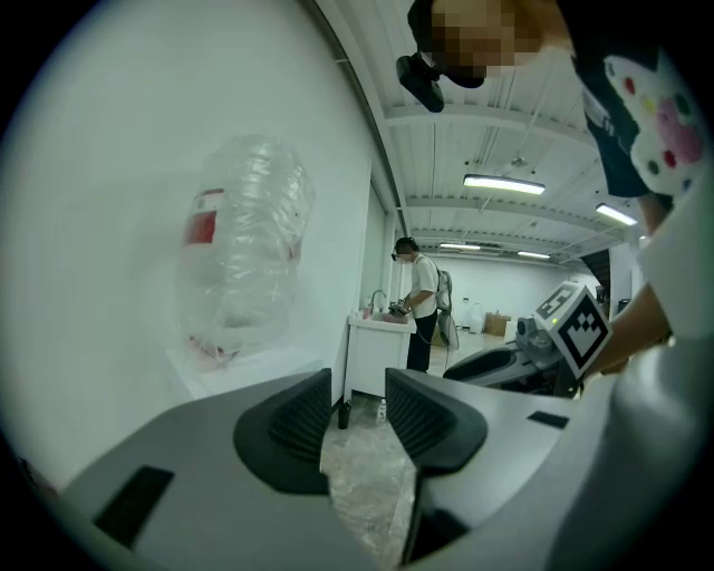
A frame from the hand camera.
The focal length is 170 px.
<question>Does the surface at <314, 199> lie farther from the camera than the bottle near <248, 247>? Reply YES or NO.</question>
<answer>YES</answer>
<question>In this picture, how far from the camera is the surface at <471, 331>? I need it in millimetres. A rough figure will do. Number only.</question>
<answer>4059</answer>
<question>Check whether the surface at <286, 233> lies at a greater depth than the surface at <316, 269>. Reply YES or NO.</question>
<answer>NO</answer>
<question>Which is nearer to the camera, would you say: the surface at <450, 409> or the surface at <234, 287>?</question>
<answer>surface at <450, 409></answer>
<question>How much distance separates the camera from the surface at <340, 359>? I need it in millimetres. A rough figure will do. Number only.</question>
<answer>1221</answer>
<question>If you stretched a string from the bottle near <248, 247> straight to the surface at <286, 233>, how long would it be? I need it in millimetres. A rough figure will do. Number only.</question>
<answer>81</answer>
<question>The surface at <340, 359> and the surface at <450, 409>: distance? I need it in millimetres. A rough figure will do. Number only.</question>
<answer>1285</answer>
